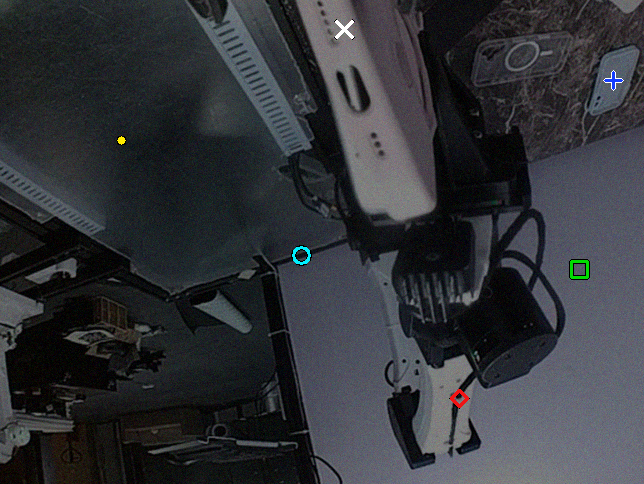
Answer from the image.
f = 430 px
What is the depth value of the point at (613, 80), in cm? 55.6 centimeters
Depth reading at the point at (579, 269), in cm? 73.7 centimeters
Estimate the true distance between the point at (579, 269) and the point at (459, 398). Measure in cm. 49.7 centimeters
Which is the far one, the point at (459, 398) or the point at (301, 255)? the point at (301, 255)
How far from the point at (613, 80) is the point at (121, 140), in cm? 74.6 centimeters
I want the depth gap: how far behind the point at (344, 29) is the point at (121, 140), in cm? 40.1 centimeters
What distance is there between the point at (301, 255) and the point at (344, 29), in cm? 82.2 centimeters
